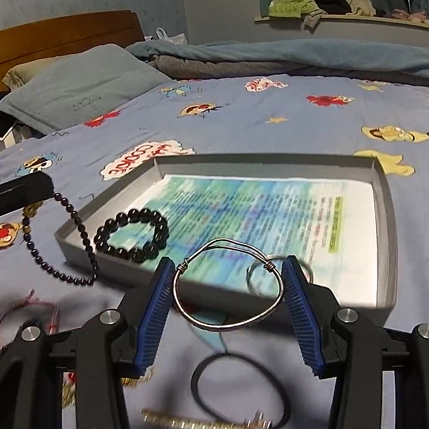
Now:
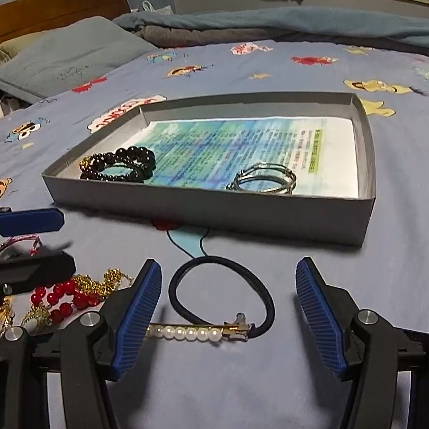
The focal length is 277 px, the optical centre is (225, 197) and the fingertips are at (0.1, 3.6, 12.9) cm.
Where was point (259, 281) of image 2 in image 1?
[277, 379]
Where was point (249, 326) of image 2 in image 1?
[267, 423]
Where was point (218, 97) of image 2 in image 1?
[236, 156]
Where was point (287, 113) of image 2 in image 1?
[307, 175]
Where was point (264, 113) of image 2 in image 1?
[283, 173]
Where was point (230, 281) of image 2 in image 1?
[250, 378]
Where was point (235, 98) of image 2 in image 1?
[253, 158]
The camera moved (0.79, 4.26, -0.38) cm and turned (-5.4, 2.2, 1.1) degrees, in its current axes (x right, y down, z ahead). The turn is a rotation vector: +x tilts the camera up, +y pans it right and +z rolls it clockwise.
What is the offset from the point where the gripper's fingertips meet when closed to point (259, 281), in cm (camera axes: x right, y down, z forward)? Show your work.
In image 1: (277, 379)
Lens distortion: too large to triangulate
Estimated depth ≈ 14.0 cm
Right of the camera ≈ 1.8 cm
Down from the camera ≈ 4.4 cm
Offset = (right, down, depth) - fingertips = (1.8, 4.4, 14.0) - (0.1, 3.6, 12.9) = (1.7, 0.8, 1.1) cm
Between the fingers? maybe
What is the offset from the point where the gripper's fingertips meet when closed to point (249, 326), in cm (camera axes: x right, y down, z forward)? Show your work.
In image 1: (267, 423)
Lens distortion: too large to triangulate
Estimated depth ≈ 11.6 cm
Right of the camera ≈ 1.1 cm
Down from the camera ≈ 5.9 cm
Offset = (right, down, depth) - fingertips = (1.1, 5.9, 11.6) - (0.1, 3.6, 12.9) = (1.0, 2.3, -1.3) cm
Between the fingers? no
